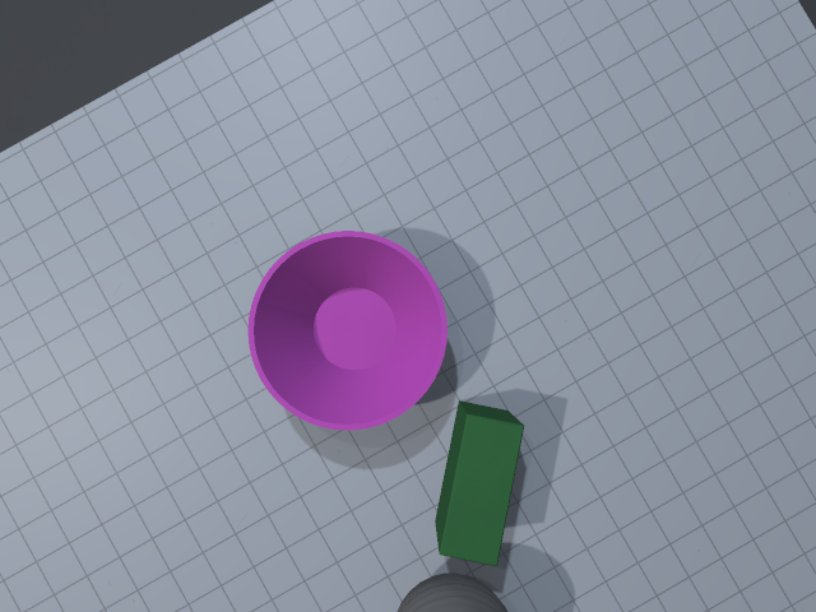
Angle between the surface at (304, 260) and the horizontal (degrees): 54
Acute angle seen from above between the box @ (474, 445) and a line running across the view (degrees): 79
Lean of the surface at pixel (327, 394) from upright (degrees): 38
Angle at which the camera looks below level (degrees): 88
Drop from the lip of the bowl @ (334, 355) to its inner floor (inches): 1.3
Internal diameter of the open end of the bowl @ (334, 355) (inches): 3.9
